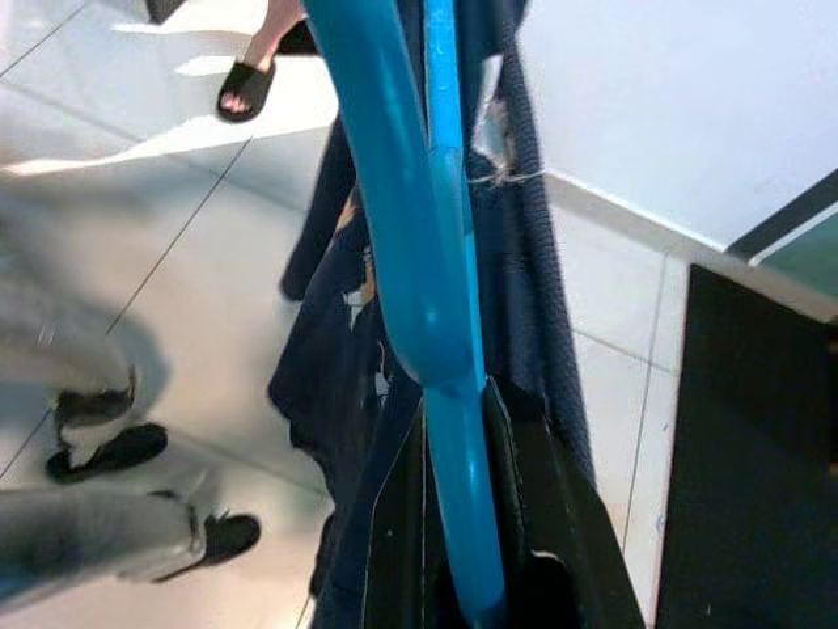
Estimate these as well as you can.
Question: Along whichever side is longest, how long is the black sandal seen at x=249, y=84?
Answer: roughly 0.131 metres

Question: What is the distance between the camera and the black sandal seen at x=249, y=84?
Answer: roughly 1.183 metres

